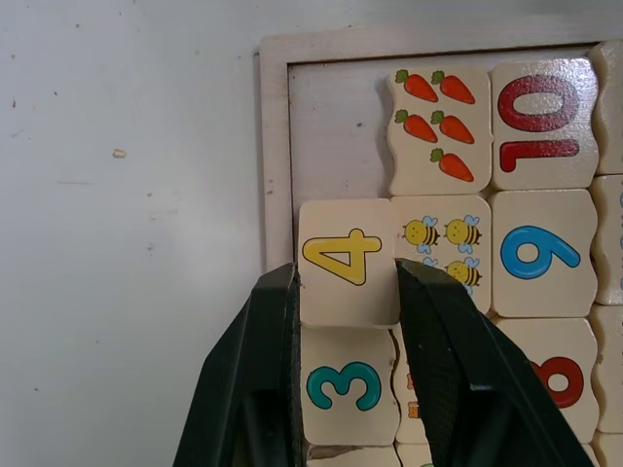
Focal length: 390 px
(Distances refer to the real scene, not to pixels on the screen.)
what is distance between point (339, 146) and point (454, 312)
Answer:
6.0cm.
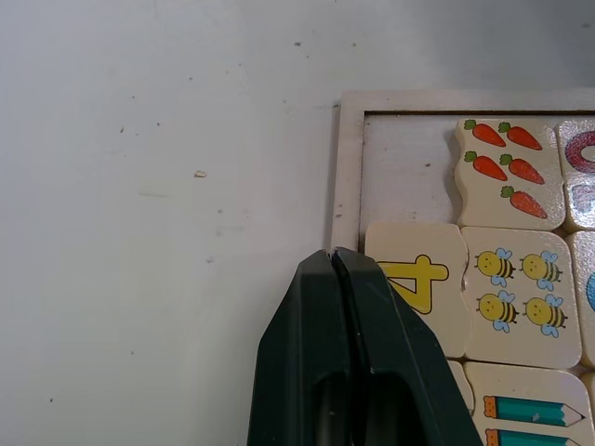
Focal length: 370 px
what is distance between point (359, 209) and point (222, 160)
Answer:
5.0cm.
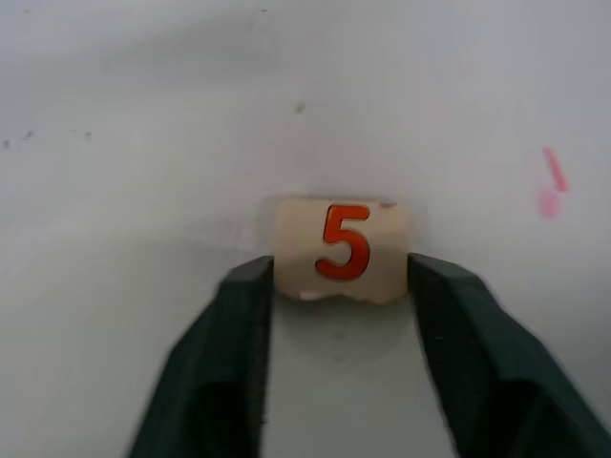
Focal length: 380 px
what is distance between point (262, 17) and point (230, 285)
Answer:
10.0cm.
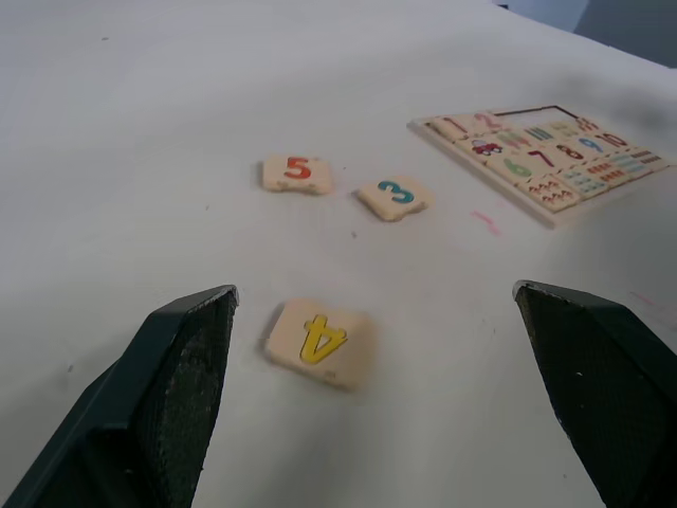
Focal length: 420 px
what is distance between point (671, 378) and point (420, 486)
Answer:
7.9cm.
